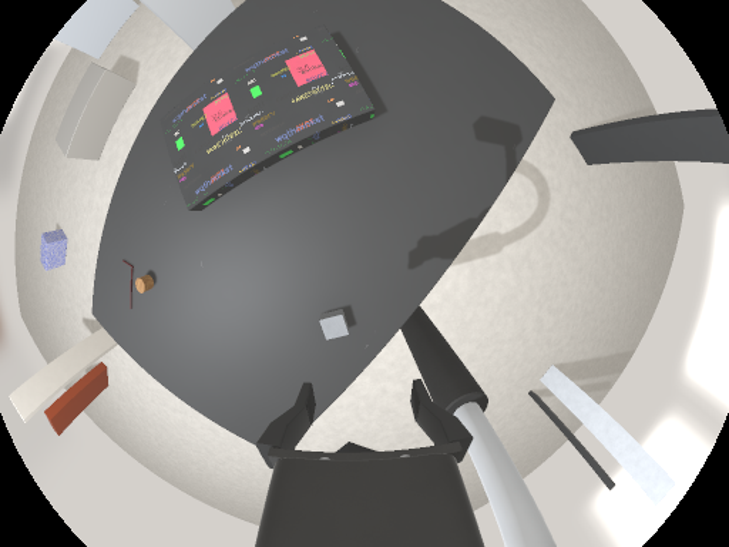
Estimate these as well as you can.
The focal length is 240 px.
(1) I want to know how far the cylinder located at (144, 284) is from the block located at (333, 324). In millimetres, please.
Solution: about 289 mm
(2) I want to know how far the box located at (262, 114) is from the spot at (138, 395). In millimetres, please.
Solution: about 2720 mm
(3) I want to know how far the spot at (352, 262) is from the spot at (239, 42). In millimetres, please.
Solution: about 364 mm
